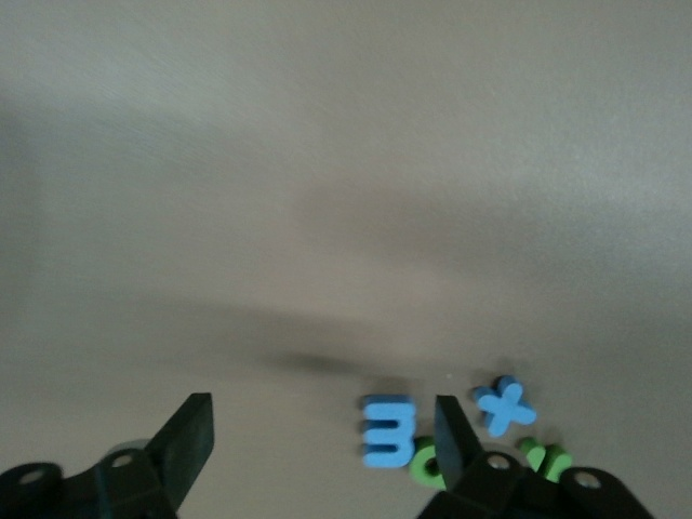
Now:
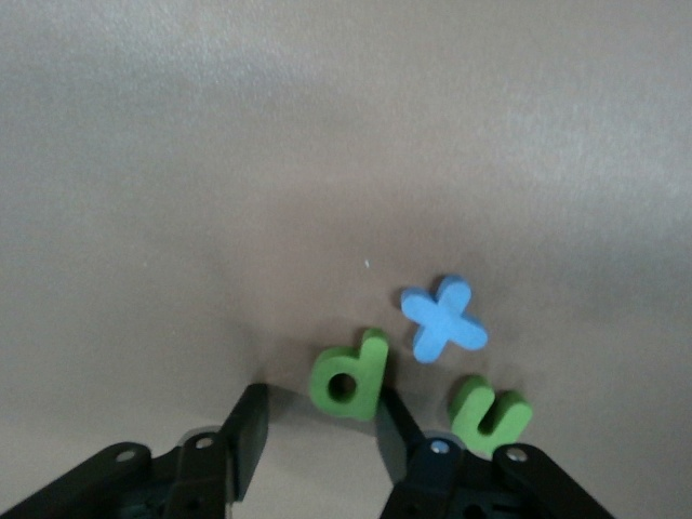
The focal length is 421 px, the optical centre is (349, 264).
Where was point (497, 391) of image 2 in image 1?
[546, 447]
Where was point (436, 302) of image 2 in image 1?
[500, 397]
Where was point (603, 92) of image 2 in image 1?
[589, 256]
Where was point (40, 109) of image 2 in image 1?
[220, 305]
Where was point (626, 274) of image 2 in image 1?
[619, 361]
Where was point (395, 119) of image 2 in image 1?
[460, 286]
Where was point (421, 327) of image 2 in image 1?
[491, 414]
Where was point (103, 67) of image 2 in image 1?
[264, 275]
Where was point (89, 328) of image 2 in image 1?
[254, 443]
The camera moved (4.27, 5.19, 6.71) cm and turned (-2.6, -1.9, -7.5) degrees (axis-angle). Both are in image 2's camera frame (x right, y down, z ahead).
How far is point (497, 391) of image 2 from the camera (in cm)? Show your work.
In image 1: (546, 447)
Lens distortion: small
Corrected for the turn = (546, 447) rotated by (2.6, 1.9, 7.5) degrees = (535, 452)
Shift in y = 452 - 391 = 61 px
Pixels from centre = 452 - 264 = 188 px
Depth = (focal length * move down - pixels from centre * move ahead) / shift = (421 * 5.19 - 188 * 6.71) / 61 = (2184.99 - 1261.48) / 61 = 923.51 / 61 = 15.1 cm
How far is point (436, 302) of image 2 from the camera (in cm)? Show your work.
In image 1: (500, 397)
Lens distortion: small
Corrected for the turn = (500, 397) rotated by (2.6, 1.9, 7.5) degrees = (496, 397)
Shift in y = 397 - 302 = 95 px
Pixels from centre = 397 - 264 = 133 px
Depth = (focal length * move down - pixels from centre * move ahead) / shift = (421 * 5.19 - 133 * 6.71) / 95 = (2184.99 - 892.43) / 95 = 1292.56 / 95 = 13.6 cm
